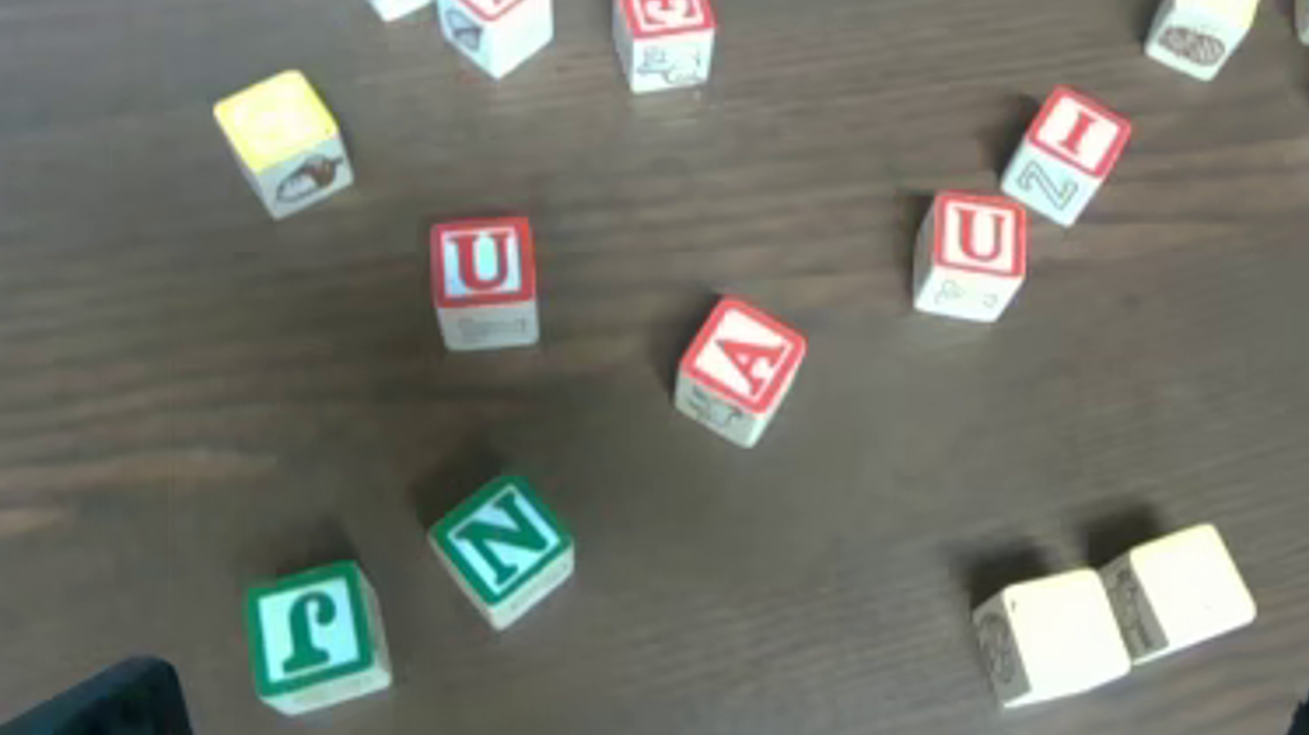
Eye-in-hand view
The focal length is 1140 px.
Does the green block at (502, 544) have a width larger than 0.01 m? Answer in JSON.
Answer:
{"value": true}
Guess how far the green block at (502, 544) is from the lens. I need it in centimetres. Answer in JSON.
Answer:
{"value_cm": 31.1}
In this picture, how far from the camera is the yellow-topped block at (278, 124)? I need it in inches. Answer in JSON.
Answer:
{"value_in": 14.2}
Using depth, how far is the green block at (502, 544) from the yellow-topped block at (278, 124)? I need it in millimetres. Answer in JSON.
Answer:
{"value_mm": 157}
